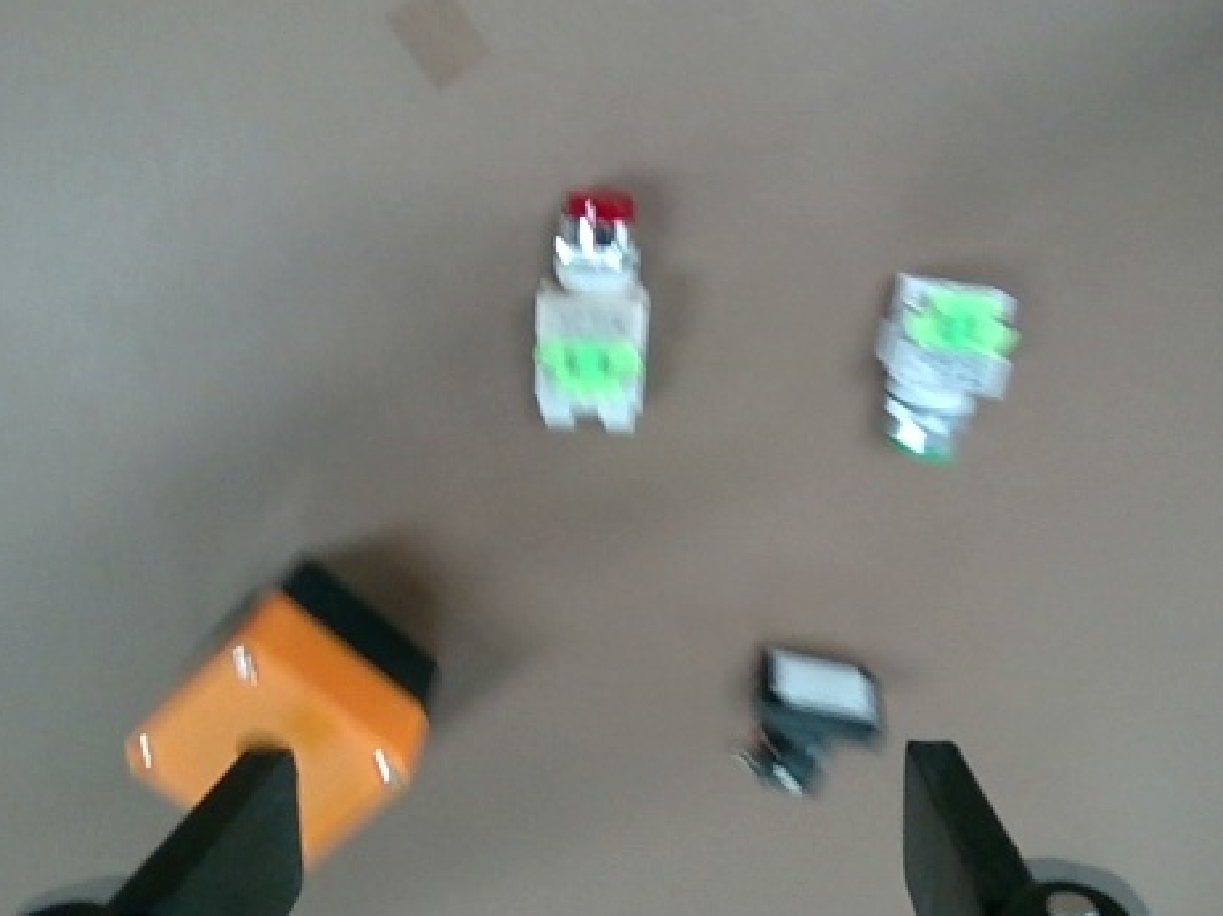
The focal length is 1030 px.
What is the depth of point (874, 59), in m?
0.348
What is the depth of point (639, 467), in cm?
39.9
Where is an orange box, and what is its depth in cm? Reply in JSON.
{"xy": [313, 676], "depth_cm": 36.2}
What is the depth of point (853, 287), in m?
0.376
